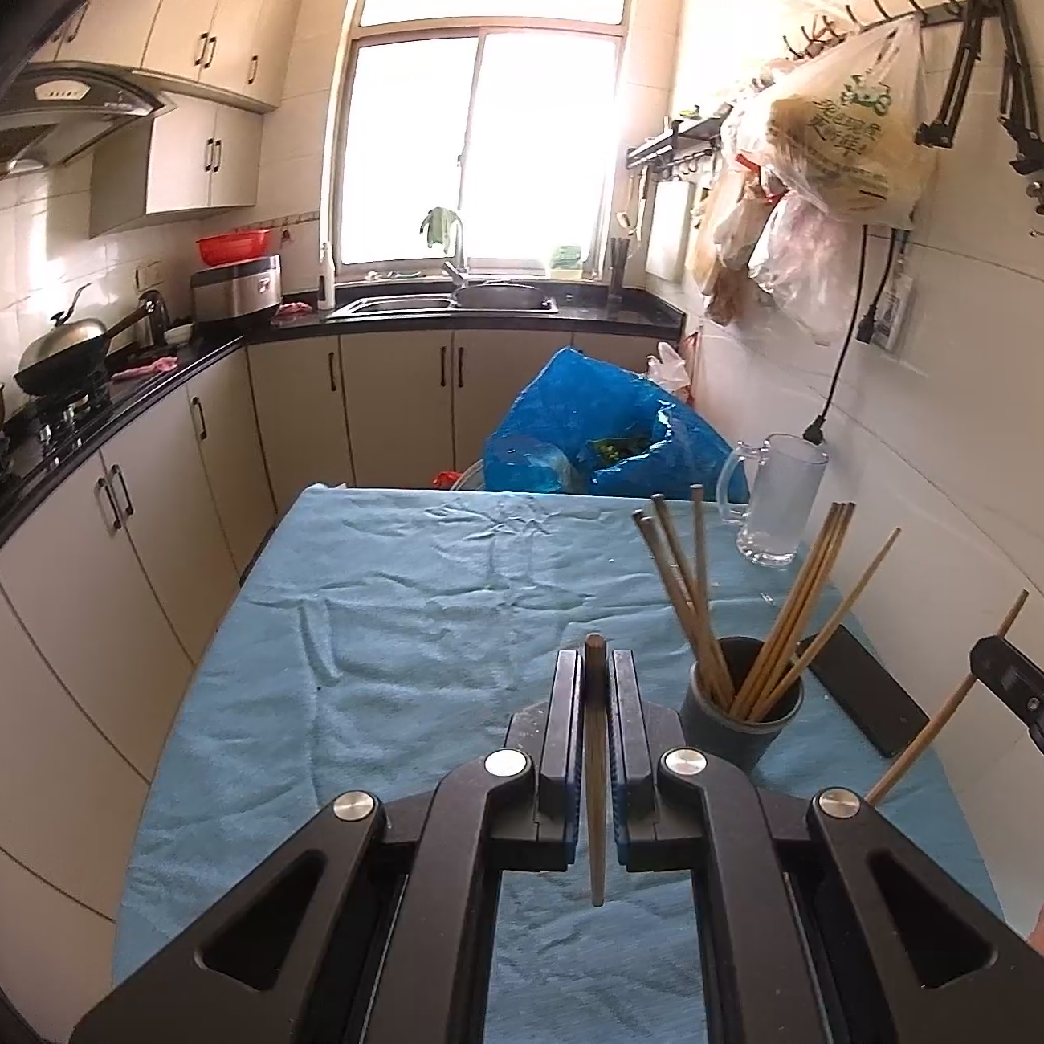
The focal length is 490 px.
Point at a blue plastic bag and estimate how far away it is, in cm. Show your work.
Pixel: (580, 407)
Edge pixels: (504, 418), (712, 428)
Size in pixels = sqrt((712 - 504)**2 + (428 - 418)**2) = 208 px
Real size ~ 38.1 cm
Depth = focal length * real size / size in pixels = 490 * 38.1 / 208 = 89.8 cm
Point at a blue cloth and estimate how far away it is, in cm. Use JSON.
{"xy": [392, 625], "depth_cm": 44.6}
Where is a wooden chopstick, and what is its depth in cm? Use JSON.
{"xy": [941, 719], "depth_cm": 16.7}
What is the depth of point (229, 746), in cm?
29.6
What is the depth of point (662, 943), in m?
0.240
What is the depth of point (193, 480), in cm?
103.5
